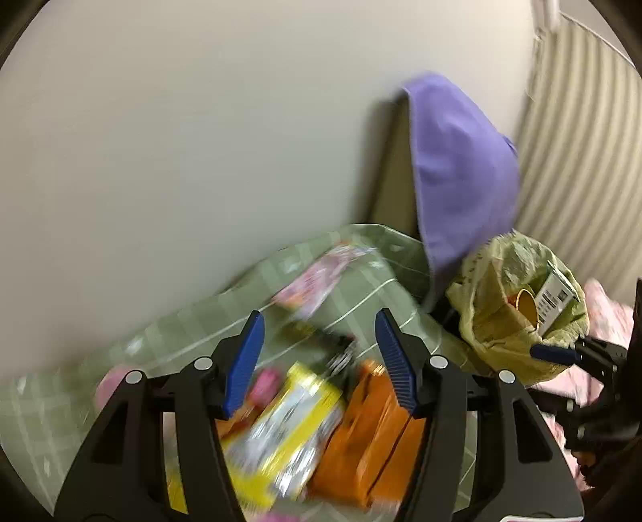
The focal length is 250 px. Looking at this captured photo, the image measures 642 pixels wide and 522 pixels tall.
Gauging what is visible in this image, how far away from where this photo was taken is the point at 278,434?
0.480 ft

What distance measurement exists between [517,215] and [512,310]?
6.600ft

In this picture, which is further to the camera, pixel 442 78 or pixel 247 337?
pixel 442 78

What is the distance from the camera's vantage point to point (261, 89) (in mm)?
164

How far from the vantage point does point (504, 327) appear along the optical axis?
205mm

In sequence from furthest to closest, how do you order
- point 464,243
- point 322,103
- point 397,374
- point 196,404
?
1. point 464,243
2. point 322,103
3. point 397,374
4. point 196,404

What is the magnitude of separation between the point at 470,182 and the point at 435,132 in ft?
0.316

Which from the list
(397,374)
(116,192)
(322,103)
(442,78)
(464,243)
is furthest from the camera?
(464,243)

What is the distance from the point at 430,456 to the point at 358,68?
0.297m

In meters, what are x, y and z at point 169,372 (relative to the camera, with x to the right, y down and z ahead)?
(-0.143, 0.111, 0.188)

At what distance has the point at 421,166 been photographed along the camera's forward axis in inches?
11.12

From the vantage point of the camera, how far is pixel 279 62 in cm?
15.5

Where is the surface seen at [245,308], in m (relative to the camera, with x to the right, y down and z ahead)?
(-0.067, 0.047, 0.221)

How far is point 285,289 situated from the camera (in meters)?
0.229

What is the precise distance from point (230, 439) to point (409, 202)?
336 millimetres

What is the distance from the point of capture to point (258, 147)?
0.198 m

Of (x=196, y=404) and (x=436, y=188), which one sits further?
(x=436, y=188)

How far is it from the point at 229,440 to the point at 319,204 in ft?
0.868

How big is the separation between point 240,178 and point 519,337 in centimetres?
32.1

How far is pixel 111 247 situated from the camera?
15.0 centimetres

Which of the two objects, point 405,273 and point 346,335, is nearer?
point 346,335

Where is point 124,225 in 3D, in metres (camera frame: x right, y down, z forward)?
(-0.152, -0.026, 0.151)

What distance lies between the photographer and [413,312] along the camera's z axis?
26.1cm
